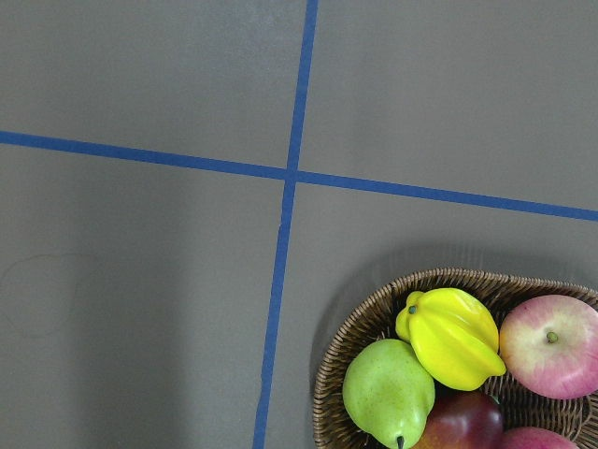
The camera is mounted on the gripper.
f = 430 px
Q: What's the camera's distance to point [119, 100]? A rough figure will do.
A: 0.36 m
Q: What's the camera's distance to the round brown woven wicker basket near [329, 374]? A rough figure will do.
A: 0.35 m
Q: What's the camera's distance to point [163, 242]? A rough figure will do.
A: 0.37 m
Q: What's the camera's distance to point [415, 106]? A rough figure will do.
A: 0.40 m
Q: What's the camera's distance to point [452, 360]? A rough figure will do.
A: 0.33 m
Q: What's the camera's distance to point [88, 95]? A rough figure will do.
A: 0.36 m
